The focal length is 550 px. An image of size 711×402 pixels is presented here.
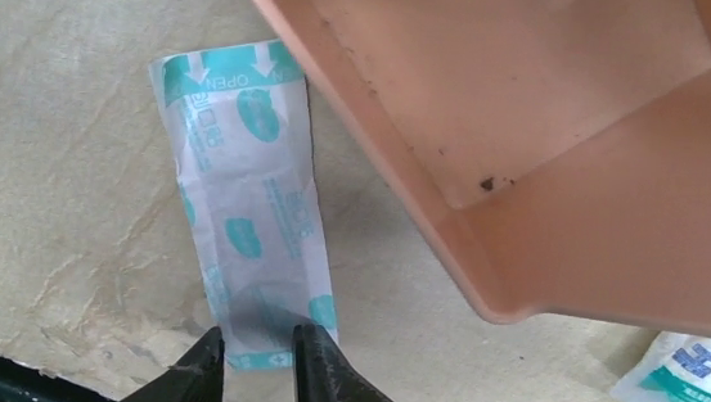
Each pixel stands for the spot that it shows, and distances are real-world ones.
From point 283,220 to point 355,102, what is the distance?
46mm

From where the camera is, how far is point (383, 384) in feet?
0.511

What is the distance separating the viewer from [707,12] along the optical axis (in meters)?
0.111

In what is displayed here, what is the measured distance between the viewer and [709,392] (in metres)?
0.140

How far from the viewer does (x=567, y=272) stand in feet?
0.310

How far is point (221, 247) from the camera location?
13.0cm

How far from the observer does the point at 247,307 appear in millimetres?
137

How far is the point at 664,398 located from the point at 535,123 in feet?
0.257

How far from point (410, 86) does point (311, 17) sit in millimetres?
27

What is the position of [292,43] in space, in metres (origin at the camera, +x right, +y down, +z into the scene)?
(-0.009, -0.021, 0.074)

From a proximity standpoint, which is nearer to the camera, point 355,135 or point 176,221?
point 355,135

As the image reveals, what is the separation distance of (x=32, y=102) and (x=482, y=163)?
10.1 cm

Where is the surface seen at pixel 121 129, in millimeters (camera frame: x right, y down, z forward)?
(-53, -16, 122)

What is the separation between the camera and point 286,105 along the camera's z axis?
0.118 m

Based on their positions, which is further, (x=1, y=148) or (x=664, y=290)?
(x=1, y=148)

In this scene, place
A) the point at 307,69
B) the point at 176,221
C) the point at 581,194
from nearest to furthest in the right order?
the point at 307,69, the point at 581,194, the point at 176,221

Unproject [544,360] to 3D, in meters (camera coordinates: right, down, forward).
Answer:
(0.051, 0.043, 0.153)

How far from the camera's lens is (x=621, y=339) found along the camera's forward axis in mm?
150

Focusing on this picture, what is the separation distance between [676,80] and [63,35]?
0.126 metres

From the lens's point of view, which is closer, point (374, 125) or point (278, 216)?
point (374, 125)

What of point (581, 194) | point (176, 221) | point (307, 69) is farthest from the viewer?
point (176, 221)

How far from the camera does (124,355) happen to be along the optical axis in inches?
5.89

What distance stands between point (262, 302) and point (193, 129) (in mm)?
46
